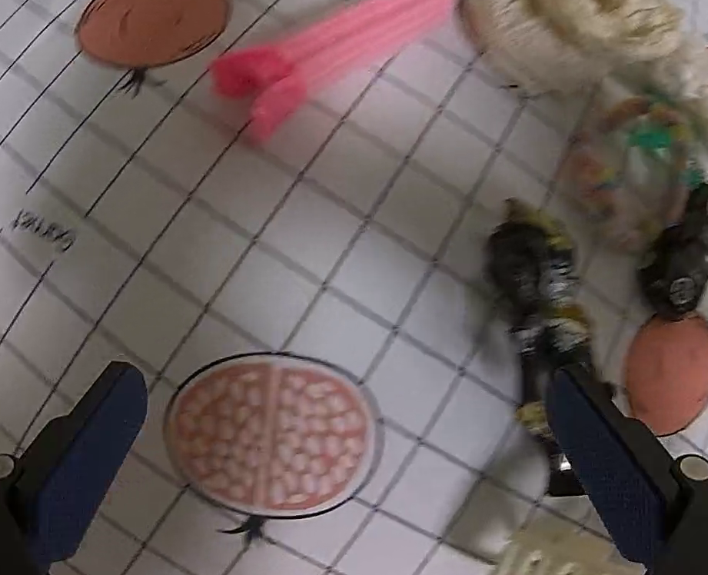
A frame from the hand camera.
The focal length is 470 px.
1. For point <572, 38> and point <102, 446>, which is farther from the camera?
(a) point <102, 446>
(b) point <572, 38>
b
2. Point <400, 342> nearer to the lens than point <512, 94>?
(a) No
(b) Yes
b
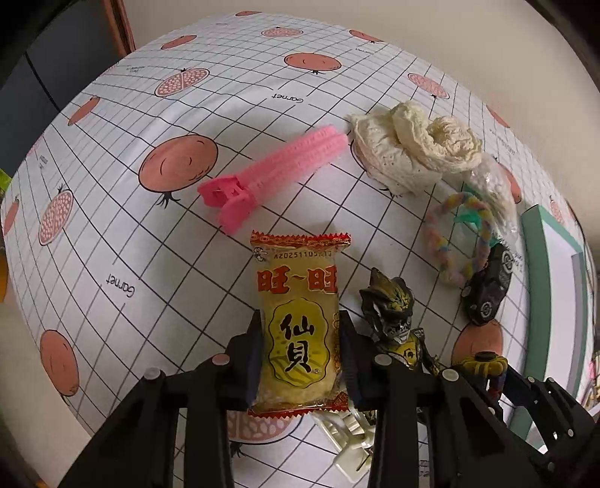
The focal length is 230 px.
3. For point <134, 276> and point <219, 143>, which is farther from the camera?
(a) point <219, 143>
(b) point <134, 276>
a
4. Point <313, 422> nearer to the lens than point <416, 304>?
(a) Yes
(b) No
a
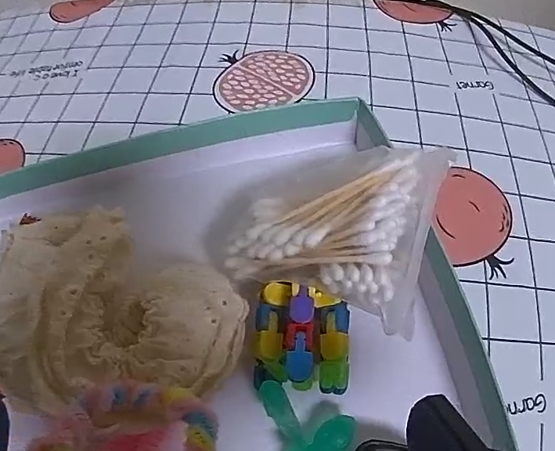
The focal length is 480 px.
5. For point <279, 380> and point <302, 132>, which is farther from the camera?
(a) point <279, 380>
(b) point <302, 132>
b
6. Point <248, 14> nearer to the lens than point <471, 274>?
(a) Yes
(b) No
b
